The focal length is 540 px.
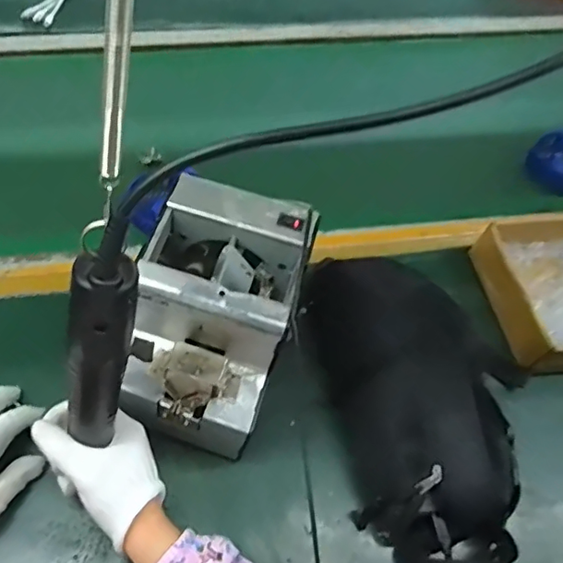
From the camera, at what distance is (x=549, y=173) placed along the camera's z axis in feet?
2.488

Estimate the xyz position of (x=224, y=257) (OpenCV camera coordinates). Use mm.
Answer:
(-49, -17, 436)

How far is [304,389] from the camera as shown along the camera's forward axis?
0.496 metres

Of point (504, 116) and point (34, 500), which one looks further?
point (504, 116)

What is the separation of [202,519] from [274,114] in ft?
1.817

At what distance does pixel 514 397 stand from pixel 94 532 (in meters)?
0.433

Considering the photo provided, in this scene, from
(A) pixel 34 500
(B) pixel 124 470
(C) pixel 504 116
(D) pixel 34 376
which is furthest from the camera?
(C) pixel 504 116

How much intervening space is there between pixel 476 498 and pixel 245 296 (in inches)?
9.95

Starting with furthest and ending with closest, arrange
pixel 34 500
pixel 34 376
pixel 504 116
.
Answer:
pixel 504 116, pixel 34 376, pixel 34 500

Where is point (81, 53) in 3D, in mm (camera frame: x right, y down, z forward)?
(-300, -334, 787)

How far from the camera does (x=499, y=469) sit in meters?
0.468

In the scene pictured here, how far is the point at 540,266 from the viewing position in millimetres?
666

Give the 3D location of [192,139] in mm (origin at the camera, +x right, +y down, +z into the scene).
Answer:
(-124, -184, 719)

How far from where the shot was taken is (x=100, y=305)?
0.279 meters

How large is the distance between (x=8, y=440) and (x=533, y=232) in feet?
1.896

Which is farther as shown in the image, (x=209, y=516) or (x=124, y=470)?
(x=209, y=516)

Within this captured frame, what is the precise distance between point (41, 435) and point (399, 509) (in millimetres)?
294

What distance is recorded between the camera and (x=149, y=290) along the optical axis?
15.29 inches

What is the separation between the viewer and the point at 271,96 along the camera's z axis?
809 mm

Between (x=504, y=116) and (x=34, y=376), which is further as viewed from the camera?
(x=504, y=116)

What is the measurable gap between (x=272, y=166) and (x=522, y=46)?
1.423ft

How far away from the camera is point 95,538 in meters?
0.404

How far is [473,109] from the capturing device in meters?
0.870
